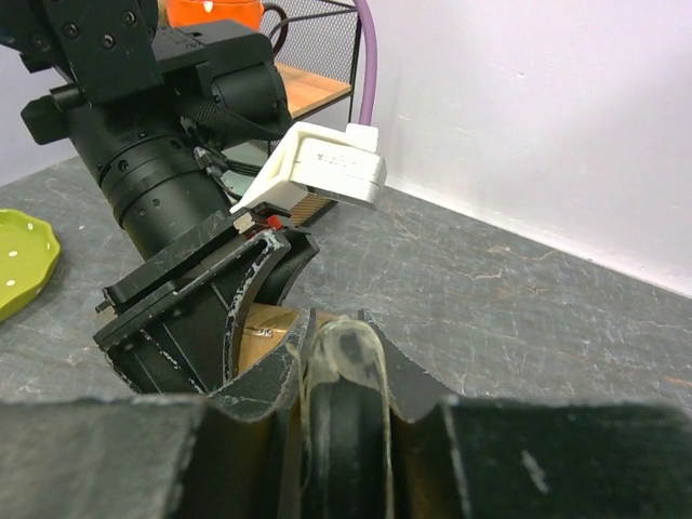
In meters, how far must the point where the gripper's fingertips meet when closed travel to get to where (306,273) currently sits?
0.349

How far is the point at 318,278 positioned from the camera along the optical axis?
490 millimetres

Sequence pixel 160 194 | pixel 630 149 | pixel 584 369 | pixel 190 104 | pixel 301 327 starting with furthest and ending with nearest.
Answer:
pixel 630 149 > pixel 584 369 > pixel 190 104 > pixel 160 194 > pixel 301 327

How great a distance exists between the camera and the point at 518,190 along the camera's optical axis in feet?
1.987

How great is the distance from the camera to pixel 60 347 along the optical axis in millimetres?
380

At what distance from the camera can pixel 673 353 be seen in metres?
0.468

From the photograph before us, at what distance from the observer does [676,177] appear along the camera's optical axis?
50.8 cm

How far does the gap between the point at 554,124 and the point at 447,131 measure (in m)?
0.139

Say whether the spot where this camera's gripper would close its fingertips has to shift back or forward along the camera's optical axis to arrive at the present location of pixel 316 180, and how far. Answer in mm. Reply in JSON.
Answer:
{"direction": "forward", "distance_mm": 50}

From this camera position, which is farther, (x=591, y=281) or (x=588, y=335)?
(x=591, y=281)

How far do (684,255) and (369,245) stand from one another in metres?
0.417

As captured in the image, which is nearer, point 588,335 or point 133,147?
point 133,147

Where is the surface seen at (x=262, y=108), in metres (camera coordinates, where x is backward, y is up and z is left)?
(-0.256, 0.092, 0.050)

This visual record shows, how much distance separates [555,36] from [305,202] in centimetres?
36.0

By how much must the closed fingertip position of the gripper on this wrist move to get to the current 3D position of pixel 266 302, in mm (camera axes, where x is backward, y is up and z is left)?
(-90, -3, 42)

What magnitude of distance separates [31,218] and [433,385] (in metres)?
0.537

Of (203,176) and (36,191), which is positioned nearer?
(203,176)

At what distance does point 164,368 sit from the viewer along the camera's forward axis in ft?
0.673

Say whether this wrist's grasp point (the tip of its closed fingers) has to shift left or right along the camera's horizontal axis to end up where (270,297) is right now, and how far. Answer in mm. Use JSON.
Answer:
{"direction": "left", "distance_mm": 40}

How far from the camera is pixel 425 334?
1.456 ft

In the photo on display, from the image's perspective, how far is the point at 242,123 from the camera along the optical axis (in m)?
0.251

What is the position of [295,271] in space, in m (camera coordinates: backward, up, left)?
(-0.253, -0.007, 0.029)

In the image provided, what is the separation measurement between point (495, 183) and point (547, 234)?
10.6cm

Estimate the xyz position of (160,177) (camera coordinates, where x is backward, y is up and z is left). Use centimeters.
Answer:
(-21.2, 4.2, 9.2)

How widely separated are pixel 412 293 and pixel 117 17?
1.264 feet

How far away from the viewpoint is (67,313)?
410 mm

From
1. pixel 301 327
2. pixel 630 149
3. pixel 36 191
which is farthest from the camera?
pixel 36 191
